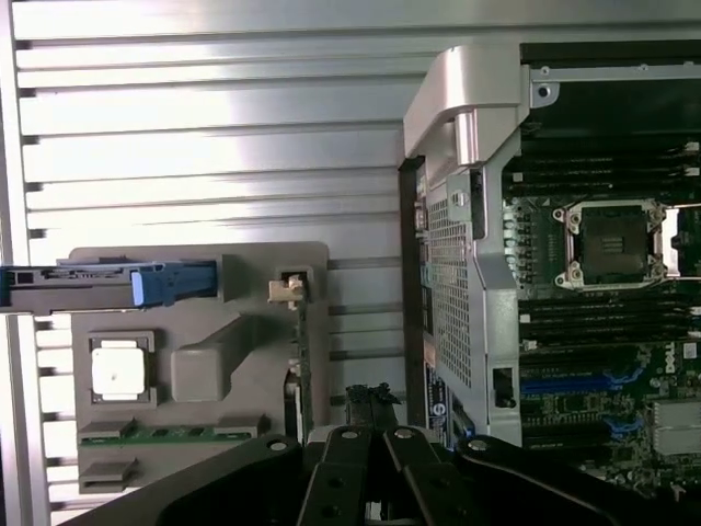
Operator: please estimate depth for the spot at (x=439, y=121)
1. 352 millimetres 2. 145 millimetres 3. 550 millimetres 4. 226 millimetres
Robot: 4
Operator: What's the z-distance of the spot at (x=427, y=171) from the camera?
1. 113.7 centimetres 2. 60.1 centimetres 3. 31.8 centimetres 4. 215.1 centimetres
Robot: 3
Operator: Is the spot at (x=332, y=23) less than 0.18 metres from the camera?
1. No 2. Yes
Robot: 1
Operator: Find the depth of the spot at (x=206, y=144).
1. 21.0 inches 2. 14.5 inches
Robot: 2
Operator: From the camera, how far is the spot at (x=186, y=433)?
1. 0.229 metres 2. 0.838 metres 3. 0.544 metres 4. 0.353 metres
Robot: 4
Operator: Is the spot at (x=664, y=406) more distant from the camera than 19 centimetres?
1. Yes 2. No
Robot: 1
